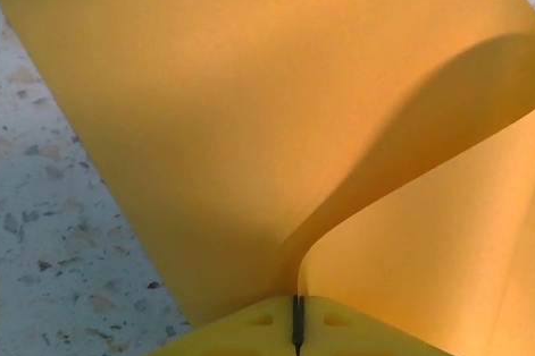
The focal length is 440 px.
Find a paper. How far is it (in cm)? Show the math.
Location: (309, 77)
Edges: (140, 237), (528, 7)
Size in the image = sqrt((528 - 140)^2 + (237 - 7)^2) = 451 px
Actual size: about 9.9 cm
Depth = focal length * actual size / size in the image = 440 * 9.9 / 451 = 9.7 cm
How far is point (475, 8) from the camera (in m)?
0.097
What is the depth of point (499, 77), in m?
0.100
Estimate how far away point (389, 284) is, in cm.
9.7
